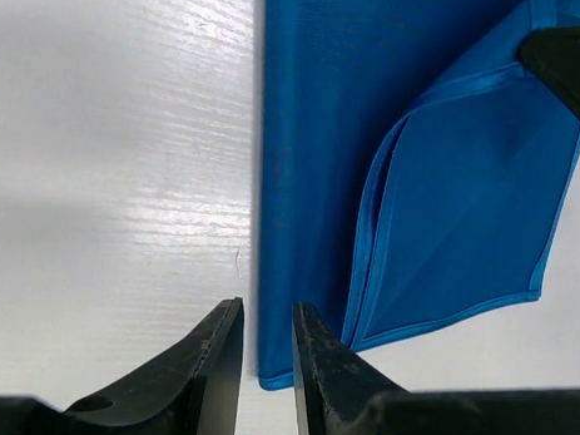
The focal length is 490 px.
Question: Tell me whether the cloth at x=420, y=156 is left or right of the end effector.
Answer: right

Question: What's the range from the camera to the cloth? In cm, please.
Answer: ~26 centimetres

